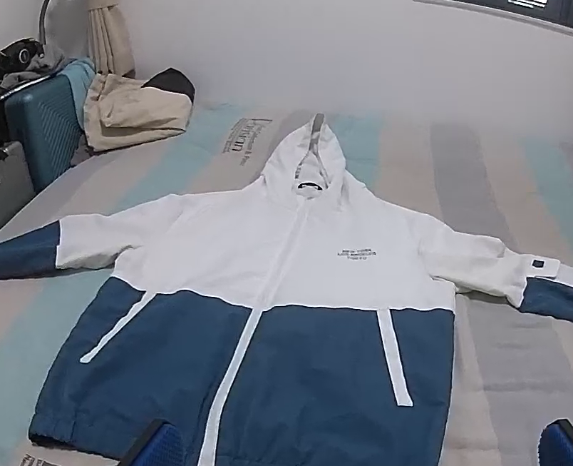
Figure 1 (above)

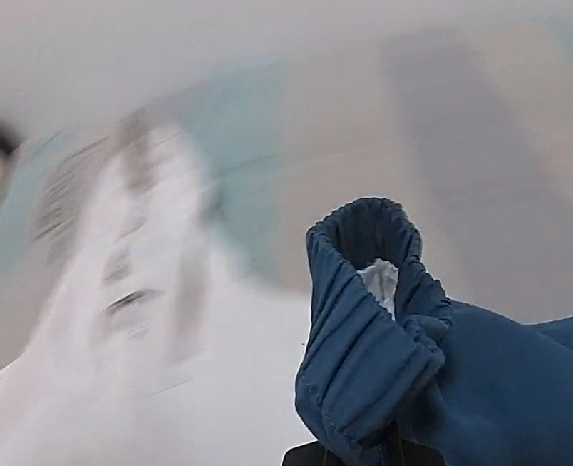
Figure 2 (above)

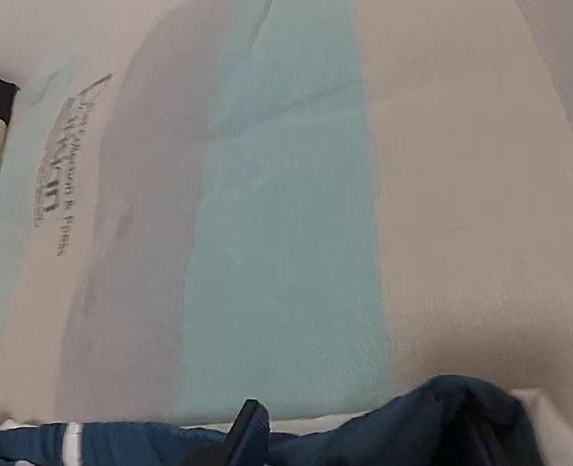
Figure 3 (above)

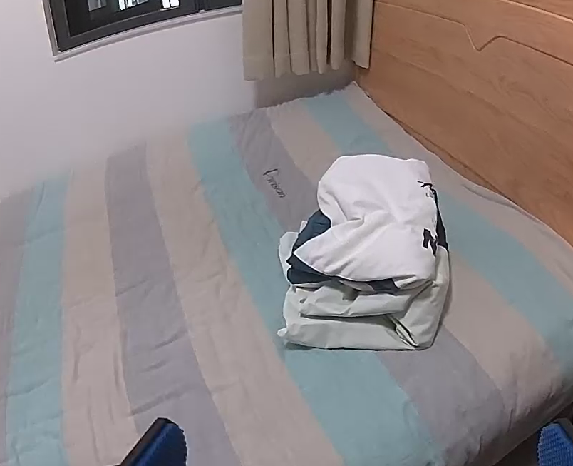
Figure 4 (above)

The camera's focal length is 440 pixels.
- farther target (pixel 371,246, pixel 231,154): Pixel 231,154.
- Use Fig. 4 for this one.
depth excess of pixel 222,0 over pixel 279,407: 73 cm.
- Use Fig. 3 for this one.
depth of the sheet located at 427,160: 29 cm.
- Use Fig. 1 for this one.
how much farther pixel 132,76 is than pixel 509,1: 38 cm.
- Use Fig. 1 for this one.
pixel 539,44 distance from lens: 115 cm.
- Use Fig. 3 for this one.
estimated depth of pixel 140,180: 42 cm.
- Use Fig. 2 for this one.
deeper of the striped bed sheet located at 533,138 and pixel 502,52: Pixel 502,52.
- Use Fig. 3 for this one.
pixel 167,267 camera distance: 35 cm.
